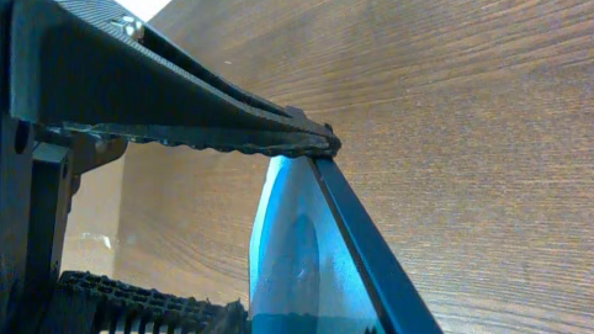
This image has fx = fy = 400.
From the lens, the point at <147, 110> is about 3.1 inches away.
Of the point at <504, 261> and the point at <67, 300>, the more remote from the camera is the point at <504, 261>.
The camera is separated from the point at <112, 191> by 29.7 inches.
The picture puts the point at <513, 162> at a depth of 8.7 inches.
